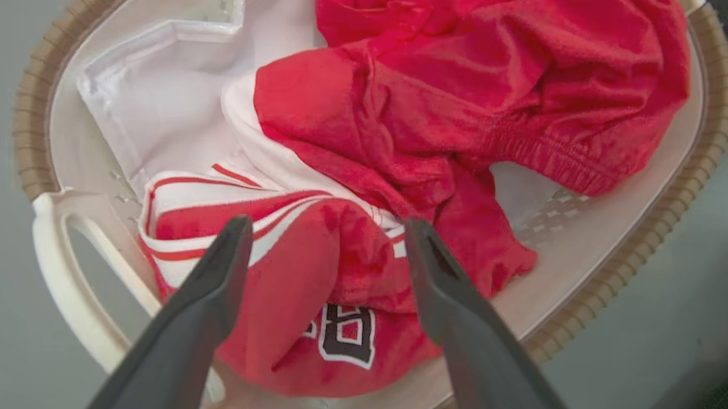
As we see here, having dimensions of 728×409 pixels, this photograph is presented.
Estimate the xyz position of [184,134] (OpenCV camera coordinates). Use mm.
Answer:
(-110, -44, 226)

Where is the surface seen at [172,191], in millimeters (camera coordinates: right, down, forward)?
(-99, -7, 187)

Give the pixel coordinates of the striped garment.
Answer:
(301, 290)

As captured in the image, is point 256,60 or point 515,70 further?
point 256,60

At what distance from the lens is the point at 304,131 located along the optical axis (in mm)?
206

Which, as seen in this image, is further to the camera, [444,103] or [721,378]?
[721,378]

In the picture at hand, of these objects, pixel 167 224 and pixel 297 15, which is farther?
pixel 297 15

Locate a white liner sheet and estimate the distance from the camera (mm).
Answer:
[169, 96], 218 mm

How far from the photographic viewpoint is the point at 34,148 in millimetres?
145

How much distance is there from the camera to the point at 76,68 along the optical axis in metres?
0.170

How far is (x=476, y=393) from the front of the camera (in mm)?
70

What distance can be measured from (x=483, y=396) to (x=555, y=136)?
0.172 metres

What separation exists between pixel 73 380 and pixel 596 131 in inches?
15.85

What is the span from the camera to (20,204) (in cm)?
27.7

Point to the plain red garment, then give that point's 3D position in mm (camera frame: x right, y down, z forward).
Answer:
(495, 80), at (64, -60, 198)

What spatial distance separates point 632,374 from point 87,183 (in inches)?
17.99

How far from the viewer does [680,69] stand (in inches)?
7.89

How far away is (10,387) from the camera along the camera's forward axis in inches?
10.31

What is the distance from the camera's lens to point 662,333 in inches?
14.47

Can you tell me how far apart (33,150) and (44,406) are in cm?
25.8
